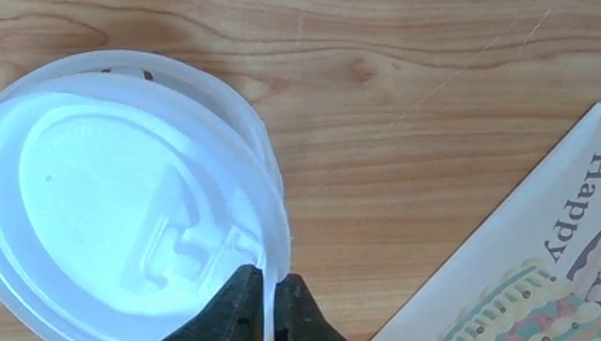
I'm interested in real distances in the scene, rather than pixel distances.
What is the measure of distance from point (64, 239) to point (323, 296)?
0.11m

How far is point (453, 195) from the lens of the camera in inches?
9.19

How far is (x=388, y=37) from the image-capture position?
0.20 m

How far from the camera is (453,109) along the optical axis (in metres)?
0.22

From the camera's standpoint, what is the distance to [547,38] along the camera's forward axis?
0.715 feet

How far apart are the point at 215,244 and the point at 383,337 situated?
0.370ft

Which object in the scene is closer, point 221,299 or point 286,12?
point 221,299

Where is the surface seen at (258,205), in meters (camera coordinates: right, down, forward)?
(-0.011, 0.009, 0.157)

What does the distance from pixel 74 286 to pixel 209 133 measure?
0.06 m

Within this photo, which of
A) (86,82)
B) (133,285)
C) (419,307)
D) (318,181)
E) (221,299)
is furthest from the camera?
(419,307)

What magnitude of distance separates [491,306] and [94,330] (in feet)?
0.45

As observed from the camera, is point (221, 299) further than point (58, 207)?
No

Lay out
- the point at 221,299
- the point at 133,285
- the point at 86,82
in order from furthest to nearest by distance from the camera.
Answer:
1. the point at 133,285
2. the point at 86,82
3. the point at 221,299

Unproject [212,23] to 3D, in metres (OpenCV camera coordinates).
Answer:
(-0.026, -0.044, 0.184)

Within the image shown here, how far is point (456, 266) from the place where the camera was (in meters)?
0.24

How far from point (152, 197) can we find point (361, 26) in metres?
0.09

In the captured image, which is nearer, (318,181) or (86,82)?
(86,82)

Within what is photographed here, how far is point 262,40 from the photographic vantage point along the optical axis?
0.19 metres

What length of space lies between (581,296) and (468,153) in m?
0.06

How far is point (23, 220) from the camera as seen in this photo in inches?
6.42

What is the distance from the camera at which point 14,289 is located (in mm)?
166

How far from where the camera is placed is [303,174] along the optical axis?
0.21 metres

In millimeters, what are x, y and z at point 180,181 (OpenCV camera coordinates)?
(-31, 3, 159)
